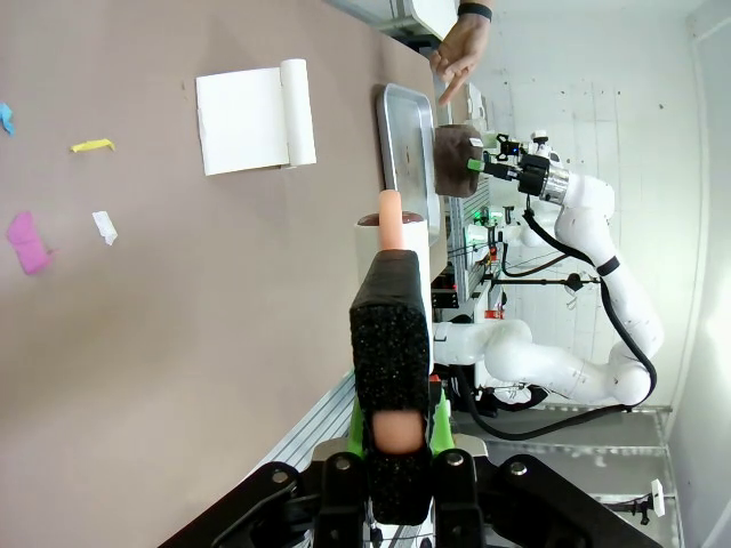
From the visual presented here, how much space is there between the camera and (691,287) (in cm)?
297.9

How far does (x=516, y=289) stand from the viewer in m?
3.732

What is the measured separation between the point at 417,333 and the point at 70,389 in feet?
0.970

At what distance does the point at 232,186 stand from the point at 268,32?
0.217m

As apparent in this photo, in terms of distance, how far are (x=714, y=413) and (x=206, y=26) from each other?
3.926 m

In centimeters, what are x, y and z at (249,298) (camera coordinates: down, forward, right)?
(2.1, 45.1, -13.0)

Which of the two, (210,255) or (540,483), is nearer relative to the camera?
(540,483)

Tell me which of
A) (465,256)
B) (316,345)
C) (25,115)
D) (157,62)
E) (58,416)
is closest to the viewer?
(25,115)

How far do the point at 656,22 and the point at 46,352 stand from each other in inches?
161.12

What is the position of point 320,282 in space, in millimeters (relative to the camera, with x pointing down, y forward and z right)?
(3, 586, -65)

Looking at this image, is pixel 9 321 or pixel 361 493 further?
pixel 9 321

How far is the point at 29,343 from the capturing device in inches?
8.84

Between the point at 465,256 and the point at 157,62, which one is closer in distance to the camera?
the point at 157,62

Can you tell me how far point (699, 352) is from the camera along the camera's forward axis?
9.429ft

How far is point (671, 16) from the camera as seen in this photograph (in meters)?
2.275

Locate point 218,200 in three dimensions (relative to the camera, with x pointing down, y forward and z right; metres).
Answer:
(-0.082, 0.402, -0.151)

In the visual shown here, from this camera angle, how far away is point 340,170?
0.628m

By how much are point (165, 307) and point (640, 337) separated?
0.889 metres

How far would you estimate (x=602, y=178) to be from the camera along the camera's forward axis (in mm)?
3122

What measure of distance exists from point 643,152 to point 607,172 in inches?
15.58

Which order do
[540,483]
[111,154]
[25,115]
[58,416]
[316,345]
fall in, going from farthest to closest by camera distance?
[316,345] > [111,154] > [58,416] > [25,115] > [540,483]

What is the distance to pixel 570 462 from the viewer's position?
10.470ft

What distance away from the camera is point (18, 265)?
218 millimetres
